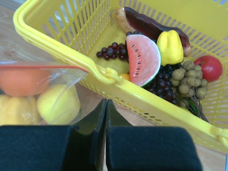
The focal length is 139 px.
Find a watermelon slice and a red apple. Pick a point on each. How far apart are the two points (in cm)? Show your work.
Watermelon slice: pixel (142, 59), depth ≈ 34.5 cm
Red apple: pixel (210, 67), depth ≈ 38.7 cm
Difference across the image ≈ 20.1 cm
Depth difference = 38.7 - 34.5 = 4.2 cm
Straight-line distance = sqrt(difference across the image^2 + depth difference^2) = sqrt(20.1^2 + 4.2^2) = 20.5 cm
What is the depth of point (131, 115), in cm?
39.5
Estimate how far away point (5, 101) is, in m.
0.21
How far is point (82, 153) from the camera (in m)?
0.05
